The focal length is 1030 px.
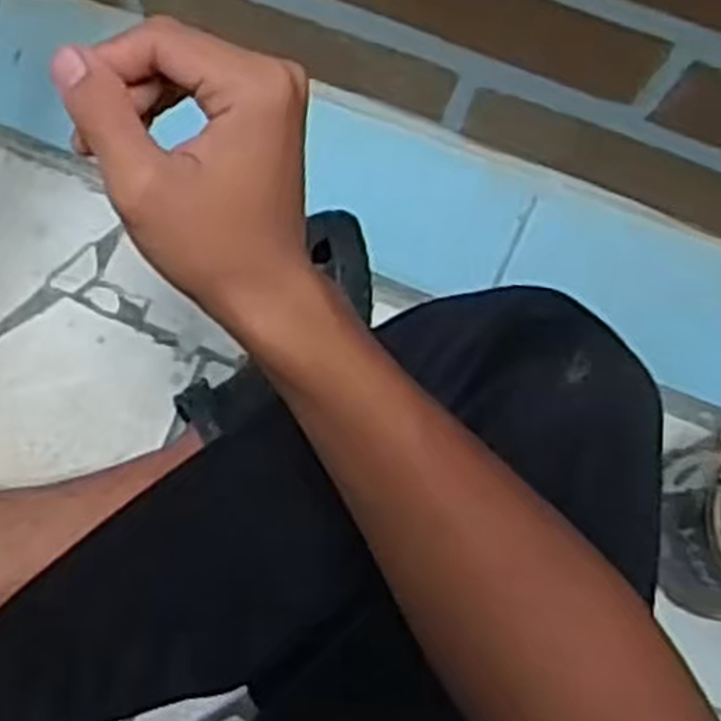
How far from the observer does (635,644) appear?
16.67 inches

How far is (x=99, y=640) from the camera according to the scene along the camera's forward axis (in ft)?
1.846

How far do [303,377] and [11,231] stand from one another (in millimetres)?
415

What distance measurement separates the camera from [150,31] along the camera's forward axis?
37.1 centimetres

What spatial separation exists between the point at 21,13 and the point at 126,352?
25.9cm

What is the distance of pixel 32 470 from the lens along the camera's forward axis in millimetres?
692

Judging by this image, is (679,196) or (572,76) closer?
(572,76)

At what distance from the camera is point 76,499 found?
619mm

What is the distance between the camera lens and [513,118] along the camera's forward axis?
0.672m

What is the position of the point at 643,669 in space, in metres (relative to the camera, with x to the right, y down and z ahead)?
(0.107, 0.119, 0.424)

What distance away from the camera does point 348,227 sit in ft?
2.117

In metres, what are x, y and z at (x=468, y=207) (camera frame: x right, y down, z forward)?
(0.071, -0.106, 0.720)

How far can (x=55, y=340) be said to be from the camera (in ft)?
2.343

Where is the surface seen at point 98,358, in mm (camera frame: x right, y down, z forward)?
(-188, -2, 714)

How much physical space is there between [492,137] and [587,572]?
353mm

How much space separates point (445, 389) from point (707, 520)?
21.1 centimetres

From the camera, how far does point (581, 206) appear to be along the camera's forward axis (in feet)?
2.341

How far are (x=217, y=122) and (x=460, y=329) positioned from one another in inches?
7.65

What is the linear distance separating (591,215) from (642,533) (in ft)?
0.894
